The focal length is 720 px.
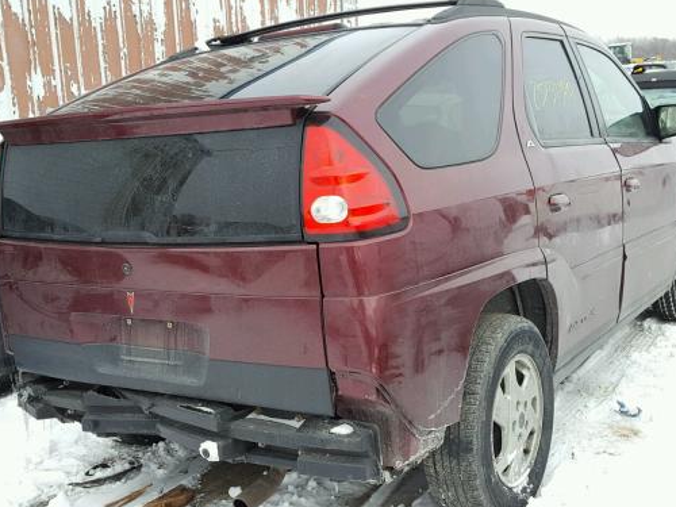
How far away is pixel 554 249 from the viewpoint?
2.77m

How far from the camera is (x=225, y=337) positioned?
2.16m

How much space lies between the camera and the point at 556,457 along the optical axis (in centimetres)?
306

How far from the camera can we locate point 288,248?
2.01 metres

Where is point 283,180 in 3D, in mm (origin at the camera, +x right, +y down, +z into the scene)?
(-154, -206, 2016)

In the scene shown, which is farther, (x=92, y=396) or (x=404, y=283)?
(x=92, y=396)

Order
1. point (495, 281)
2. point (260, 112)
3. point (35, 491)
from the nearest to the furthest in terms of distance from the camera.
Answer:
point (260, 112) < point (495, 281) < point (35, 491)

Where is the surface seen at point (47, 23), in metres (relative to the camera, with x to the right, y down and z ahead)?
(-3.19, -2.53, 7.86)

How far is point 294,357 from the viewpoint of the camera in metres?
2.06

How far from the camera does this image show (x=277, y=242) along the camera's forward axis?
2.03 m

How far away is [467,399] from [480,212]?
24.1 inches

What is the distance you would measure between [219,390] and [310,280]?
49 centimetres

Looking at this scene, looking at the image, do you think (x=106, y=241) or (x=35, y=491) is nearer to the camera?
(x=106, y=241)

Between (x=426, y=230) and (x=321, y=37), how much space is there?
1.11m

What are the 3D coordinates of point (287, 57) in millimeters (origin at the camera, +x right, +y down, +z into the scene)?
(-186, -720, 2621)

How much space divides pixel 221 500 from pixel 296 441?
0.96 m

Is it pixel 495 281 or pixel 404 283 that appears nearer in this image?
pixel 404 283

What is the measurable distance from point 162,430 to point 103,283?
52 centimetres

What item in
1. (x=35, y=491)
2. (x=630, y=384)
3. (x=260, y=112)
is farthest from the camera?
(x=630, y=384)

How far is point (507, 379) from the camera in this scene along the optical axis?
2575mm

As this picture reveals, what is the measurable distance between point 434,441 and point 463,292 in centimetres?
46

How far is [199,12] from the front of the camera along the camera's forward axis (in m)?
9.59

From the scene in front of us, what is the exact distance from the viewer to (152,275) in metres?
2.23
